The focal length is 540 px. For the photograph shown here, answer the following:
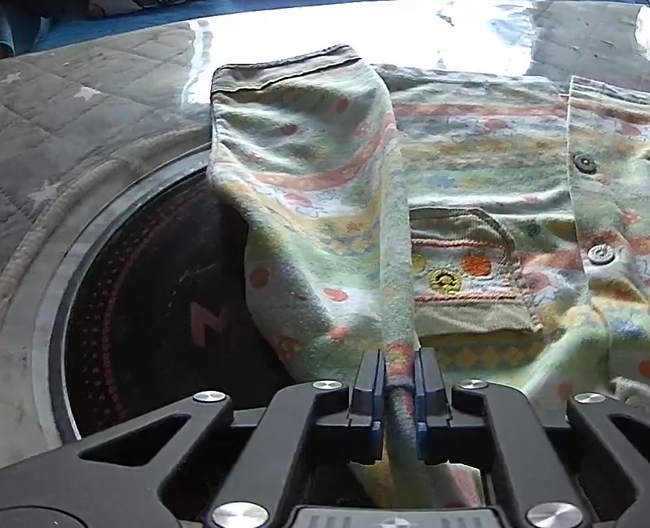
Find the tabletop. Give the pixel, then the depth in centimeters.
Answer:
[33, 128], 32.9 centimeters

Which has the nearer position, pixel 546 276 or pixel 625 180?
pixel 546 276

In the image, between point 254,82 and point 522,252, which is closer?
point 522,252

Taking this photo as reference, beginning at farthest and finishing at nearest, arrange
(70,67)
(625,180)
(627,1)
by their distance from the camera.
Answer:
(627,1) → (70,67) → (625,180)

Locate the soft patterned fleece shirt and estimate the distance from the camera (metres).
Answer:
[540, 230], 0.235 metres

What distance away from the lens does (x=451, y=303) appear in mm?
204

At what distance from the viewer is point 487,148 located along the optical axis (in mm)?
286

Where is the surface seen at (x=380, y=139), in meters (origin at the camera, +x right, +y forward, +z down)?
(0.025, 0.241, -0.057)

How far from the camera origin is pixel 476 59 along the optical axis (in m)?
0.375

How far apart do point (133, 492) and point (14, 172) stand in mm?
296

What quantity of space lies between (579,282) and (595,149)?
0.371 ft

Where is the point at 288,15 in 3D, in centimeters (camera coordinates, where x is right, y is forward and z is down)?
(-3.8, 44.5, -21.9)

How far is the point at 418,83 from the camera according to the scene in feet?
1.121

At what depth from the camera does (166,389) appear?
0.197 metres

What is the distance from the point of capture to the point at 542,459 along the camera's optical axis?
2.88 inches

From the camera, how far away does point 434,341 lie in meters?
0.192

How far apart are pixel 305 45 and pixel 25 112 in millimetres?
224

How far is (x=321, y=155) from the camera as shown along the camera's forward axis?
25.2 centimetres

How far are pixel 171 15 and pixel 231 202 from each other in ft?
4.389
